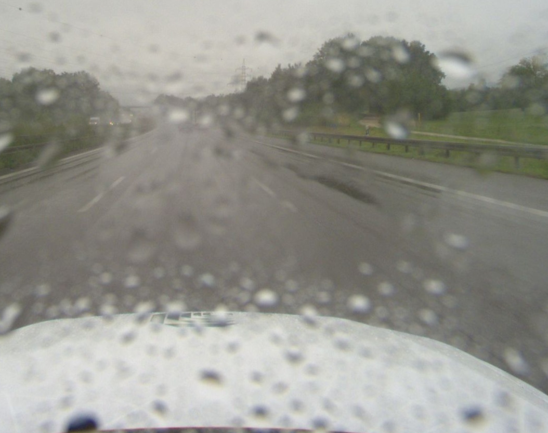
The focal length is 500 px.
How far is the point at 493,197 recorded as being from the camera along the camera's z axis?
35.4 feet

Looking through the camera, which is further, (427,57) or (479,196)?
(427,57)

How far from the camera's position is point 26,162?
18623 mm

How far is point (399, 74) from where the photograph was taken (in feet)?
233

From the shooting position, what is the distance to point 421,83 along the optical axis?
68.0 metres

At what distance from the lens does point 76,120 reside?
125 ft

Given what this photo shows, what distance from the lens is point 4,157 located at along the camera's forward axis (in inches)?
653

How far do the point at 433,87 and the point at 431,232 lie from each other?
66.8 meters

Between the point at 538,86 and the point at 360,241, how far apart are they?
79.2 m

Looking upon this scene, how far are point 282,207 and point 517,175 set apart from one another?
27.9 ft

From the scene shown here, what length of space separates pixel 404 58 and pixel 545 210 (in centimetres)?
7580

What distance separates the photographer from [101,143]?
3514 centimetres

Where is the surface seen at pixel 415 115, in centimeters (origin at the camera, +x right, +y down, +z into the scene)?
(1829, -1374, 7081)

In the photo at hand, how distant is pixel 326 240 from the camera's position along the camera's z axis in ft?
22.9

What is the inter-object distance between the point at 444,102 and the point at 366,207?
78.0 meters

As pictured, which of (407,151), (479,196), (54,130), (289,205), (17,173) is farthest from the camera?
(54,130)

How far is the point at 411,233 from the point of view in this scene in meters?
7.31

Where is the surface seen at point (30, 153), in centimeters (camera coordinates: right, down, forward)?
(-1022, -250, 1965)

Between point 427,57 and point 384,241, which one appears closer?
point 384,241

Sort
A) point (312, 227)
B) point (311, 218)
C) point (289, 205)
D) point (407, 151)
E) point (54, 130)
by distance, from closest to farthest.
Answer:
point (312, 227) → point (311, 218) → point (289, 205) → point (407, 151) → point (54, 130)

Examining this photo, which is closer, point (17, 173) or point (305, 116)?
point (17, 173)

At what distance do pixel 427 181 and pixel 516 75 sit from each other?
71116mm

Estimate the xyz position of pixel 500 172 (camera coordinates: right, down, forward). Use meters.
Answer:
(6.23, -1.38, 15.69)
